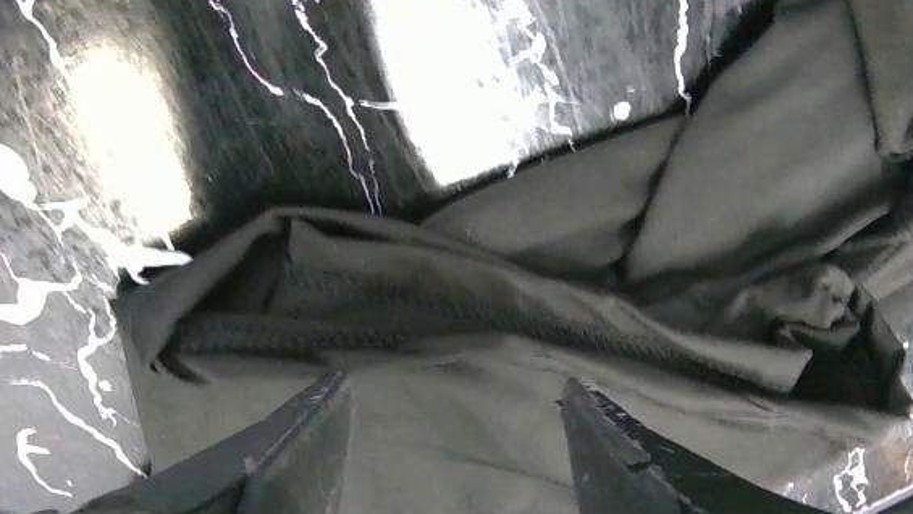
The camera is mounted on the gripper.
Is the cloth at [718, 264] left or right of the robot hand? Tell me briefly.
Pretty sure it's right.
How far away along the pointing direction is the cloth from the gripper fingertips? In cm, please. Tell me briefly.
Roughly 5.1 cm.
